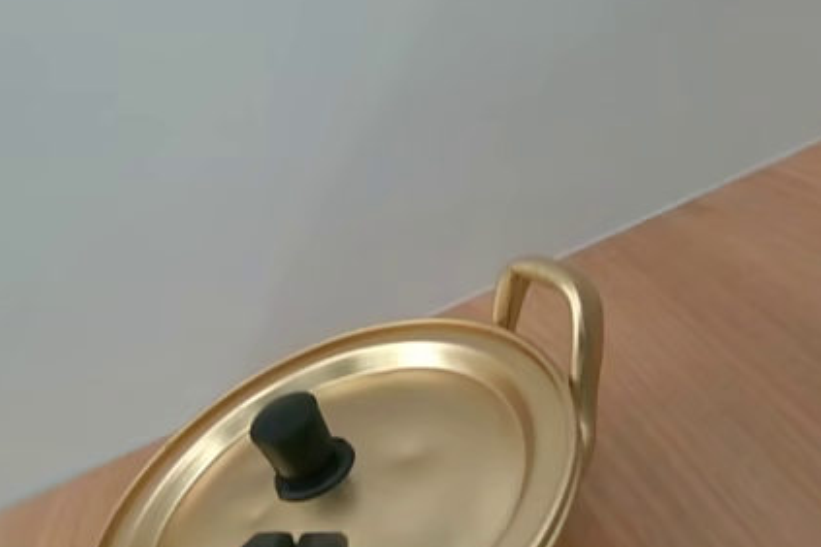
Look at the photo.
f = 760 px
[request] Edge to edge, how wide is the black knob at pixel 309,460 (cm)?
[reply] 2.0 centimeters
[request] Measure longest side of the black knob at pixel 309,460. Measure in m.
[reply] 0.032 meters
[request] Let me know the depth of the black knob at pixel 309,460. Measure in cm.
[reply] 22.9 centimeters
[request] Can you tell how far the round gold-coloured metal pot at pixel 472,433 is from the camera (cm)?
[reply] 23.5 centimeters
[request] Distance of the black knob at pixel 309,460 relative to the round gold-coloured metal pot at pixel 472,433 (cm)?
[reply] 5.1 centimeters
